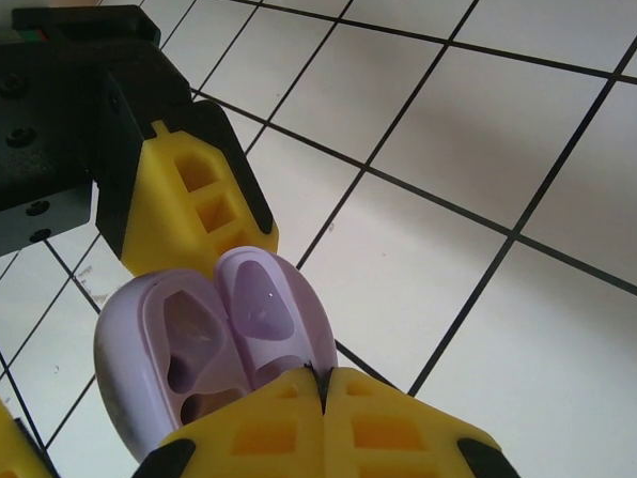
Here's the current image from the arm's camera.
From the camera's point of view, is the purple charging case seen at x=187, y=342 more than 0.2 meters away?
no
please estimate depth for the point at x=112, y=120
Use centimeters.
10.3 centimeters
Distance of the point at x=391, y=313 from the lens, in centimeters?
23.1 centimeters
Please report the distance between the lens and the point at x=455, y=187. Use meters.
0.240 meters
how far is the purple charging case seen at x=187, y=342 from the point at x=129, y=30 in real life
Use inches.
3.4 inches
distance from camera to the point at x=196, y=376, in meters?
0.086 meters
